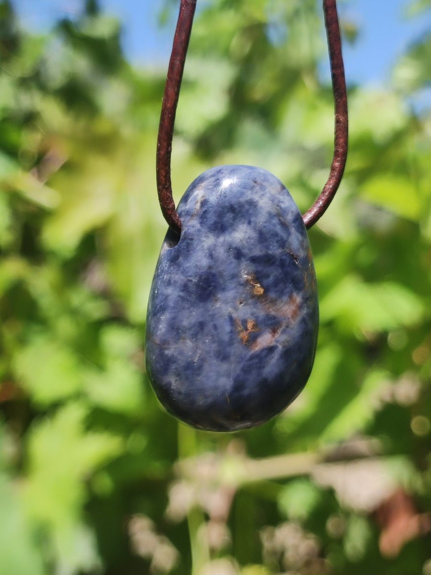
Width across the blue gemstone, please. In cm, please. Just the number.
2
length the blue gemstone please
In cm, please. Just the number.
3
Tell me the distance from the viewpoint to the blue gemstone. In cm, please. Just the number.
11
